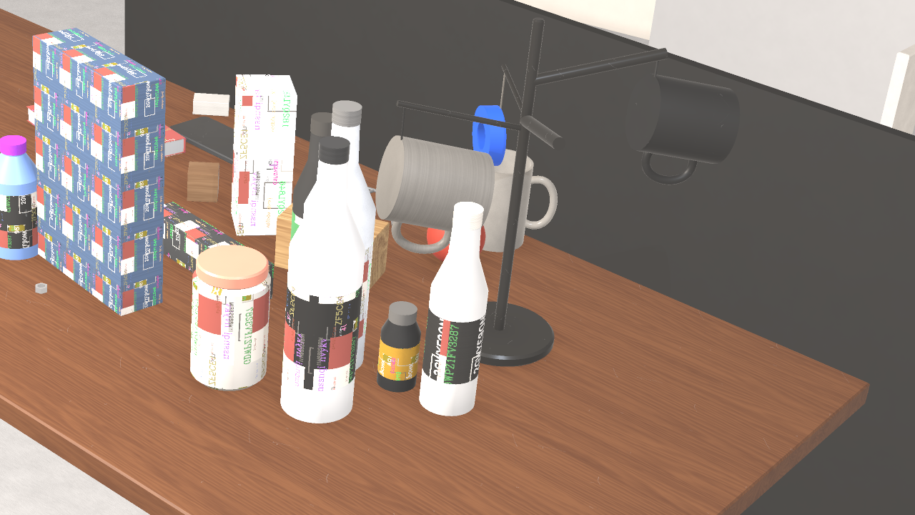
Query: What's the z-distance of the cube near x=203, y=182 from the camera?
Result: 2.03 m
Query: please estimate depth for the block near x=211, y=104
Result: 2.29 m
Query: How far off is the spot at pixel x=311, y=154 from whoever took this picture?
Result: 1.76 m
